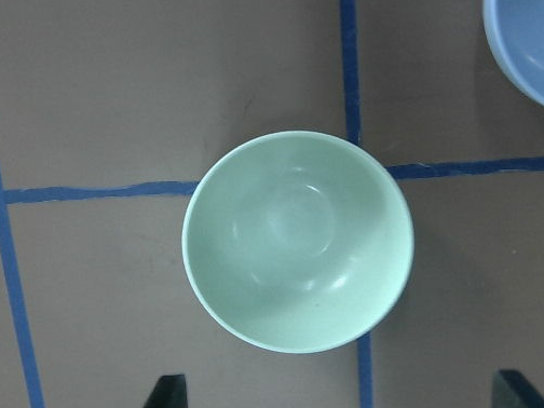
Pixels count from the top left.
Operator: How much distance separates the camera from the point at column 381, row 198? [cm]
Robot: The point at column 381, row 198 lies at roughly 30.0 cm from the camera.
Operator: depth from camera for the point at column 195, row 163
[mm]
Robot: The distance from the camera to the point at column 195, row 163 is 340 mm.
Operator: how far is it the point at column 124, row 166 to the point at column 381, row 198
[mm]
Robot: The straight-line distance between the point at column 124, row 166 and the point at column 381, row 198 is 170 mm.
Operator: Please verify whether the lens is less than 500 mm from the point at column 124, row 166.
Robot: Yes
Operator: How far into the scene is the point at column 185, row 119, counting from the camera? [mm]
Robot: Seen from the camera, the point at column 185, row 119 lies at a depth of 333 mm.
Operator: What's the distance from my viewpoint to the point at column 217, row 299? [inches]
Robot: Looking through the camera, the point at column 217, row 299 is about 12.1 in away.
